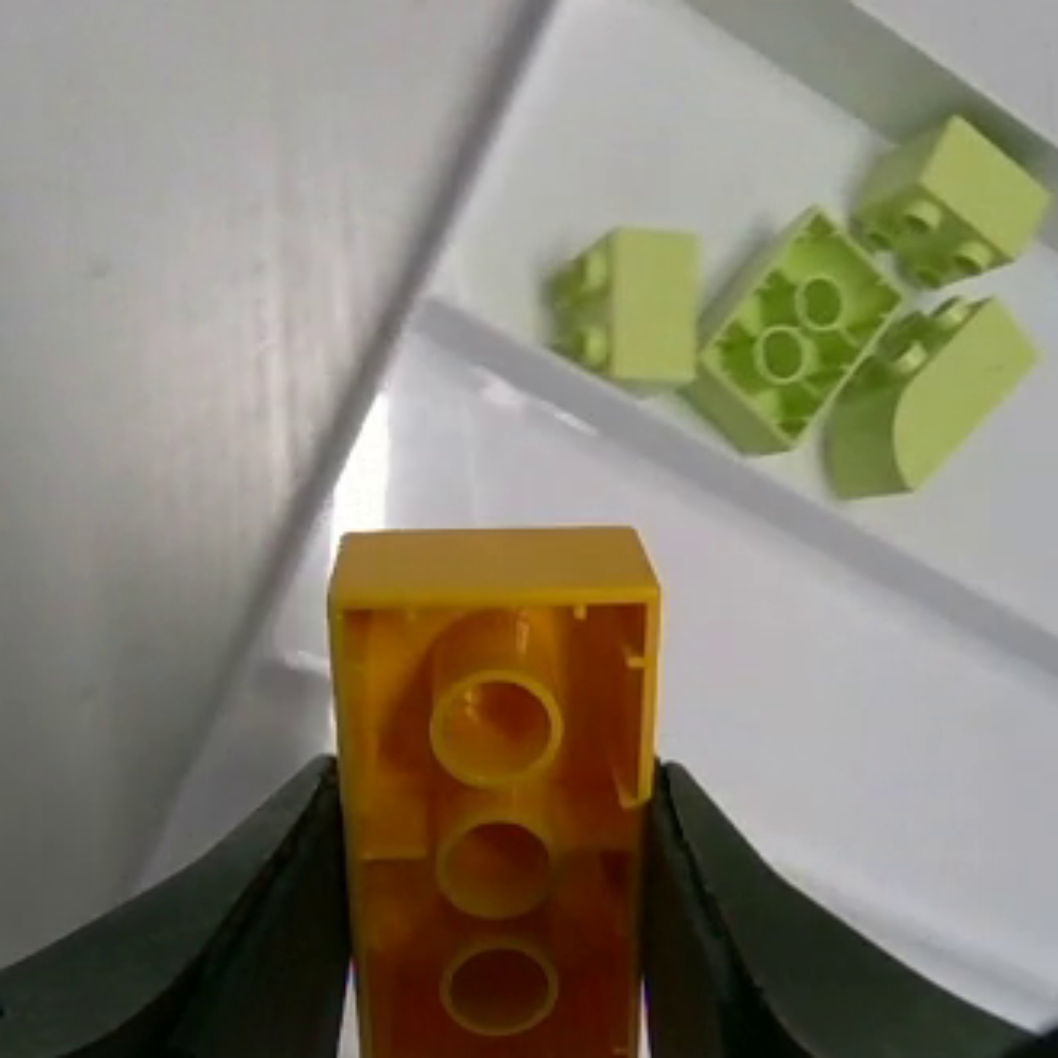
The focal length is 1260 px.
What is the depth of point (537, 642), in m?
0.128
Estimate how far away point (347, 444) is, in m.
0.277
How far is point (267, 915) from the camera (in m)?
0.097
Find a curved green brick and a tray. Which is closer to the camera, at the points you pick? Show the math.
Curved green brick: pixel (944, 367), depth ~ 28.6 cm
Tray: pixel (1027, 703), depth ~ 33.7 cm
Depths: 28.6 < 33.7
Closer to the camera: curved green brick
